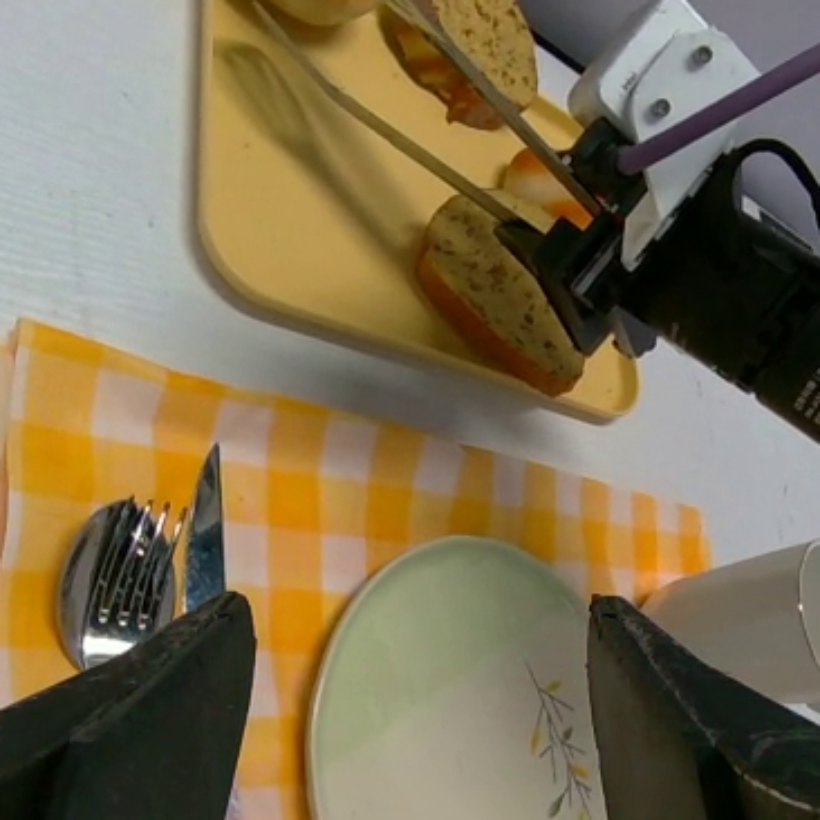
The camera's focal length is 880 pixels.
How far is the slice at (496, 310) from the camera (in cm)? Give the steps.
Real size ~ 11.4 cm
Opposite edges: (433, 219), (556, 396)
Size in the image = sqrt((556 - 433)**2 + (396 - 219)**2) = 216 px
Depth = focal length * real size / size in the image = 880 * 11.4 / 216 = 46.4 cm
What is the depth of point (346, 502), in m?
0.396
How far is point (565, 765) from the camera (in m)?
0.443
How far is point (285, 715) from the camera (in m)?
0.348
